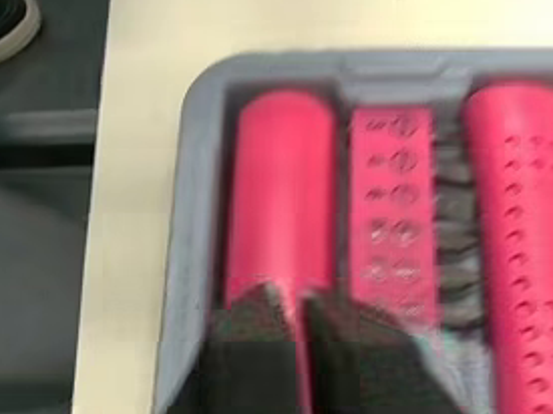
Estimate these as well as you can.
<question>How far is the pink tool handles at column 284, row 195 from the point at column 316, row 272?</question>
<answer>1.6cm</answer>
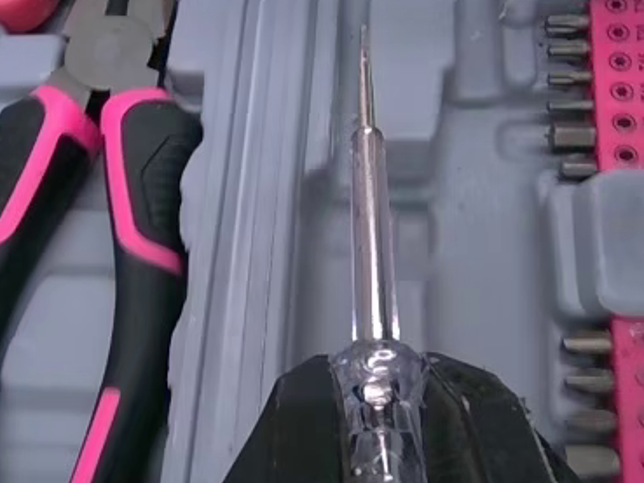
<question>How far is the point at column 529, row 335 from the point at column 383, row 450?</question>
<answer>6.0cm</answer>
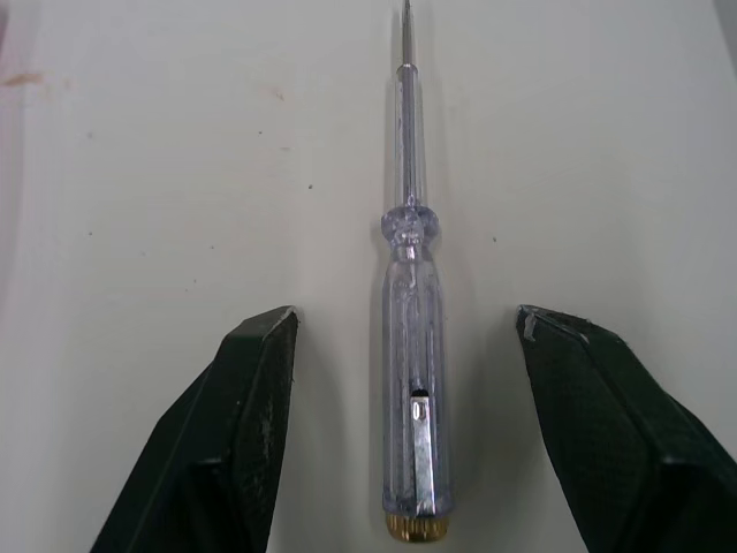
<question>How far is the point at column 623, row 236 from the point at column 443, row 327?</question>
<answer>4.9cm</answer>
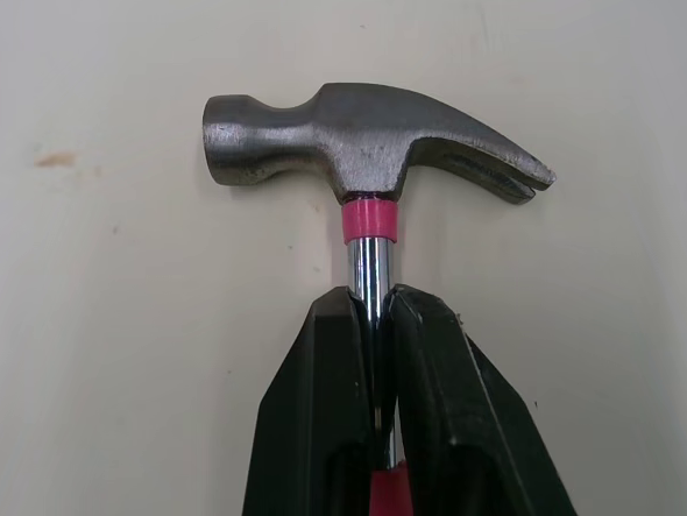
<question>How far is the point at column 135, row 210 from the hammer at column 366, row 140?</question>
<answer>6.0cm</answer>
